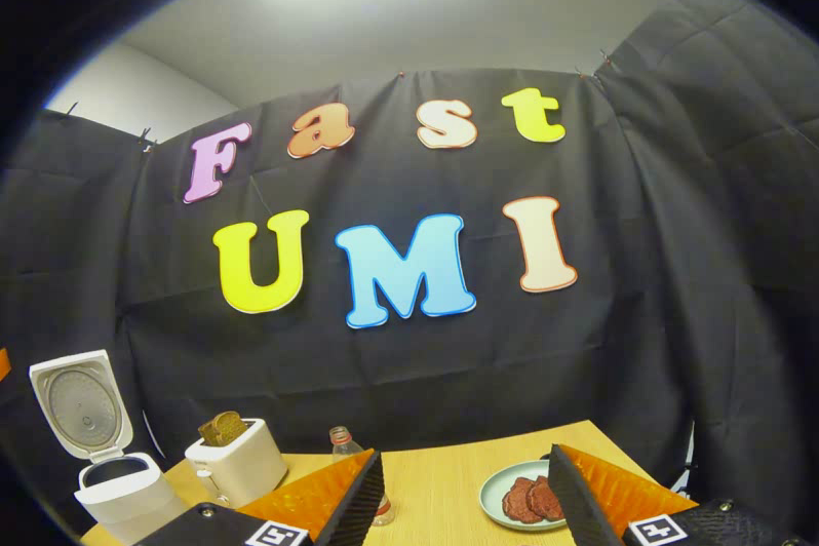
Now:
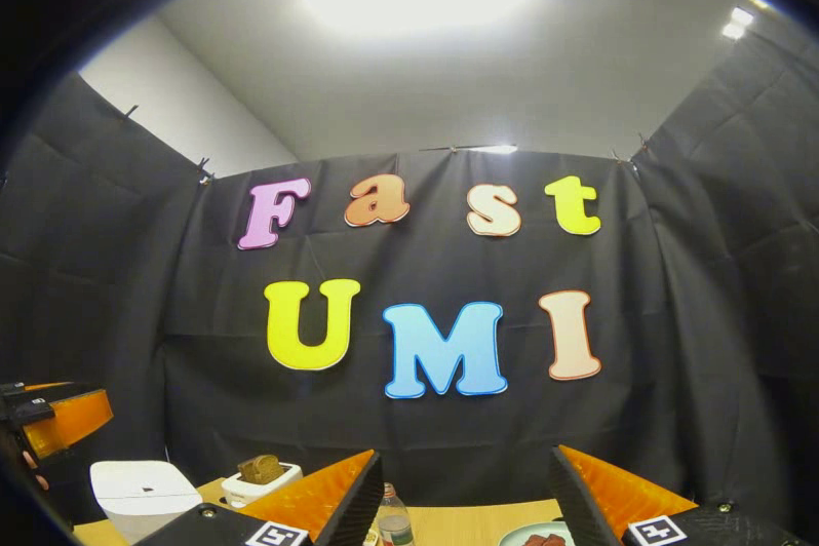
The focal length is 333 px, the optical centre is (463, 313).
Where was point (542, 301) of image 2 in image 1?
[506, 209]
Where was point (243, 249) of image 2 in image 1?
[189, 203]
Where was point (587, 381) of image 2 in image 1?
[563, 292]
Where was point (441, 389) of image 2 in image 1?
[406, 312]
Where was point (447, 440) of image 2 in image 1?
[419, 370]
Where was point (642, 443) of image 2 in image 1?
[632, 363]
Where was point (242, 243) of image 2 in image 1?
[188, 197]
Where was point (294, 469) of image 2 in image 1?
[257, 424]
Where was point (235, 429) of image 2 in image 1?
[205, 389]
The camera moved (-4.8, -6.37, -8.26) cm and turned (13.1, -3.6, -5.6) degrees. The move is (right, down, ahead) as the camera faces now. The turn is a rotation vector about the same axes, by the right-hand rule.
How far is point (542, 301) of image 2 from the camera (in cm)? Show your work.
In image 1: (506, 209)
Lens distortion: too large to triangulate
Estimated depth ≈ 103.8 cm
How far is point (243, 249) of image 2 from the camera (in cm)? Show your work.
In image 1: (189, 203)
Lens distortion: too large to triangulate
Estimated depth ≈ 108.2 cm
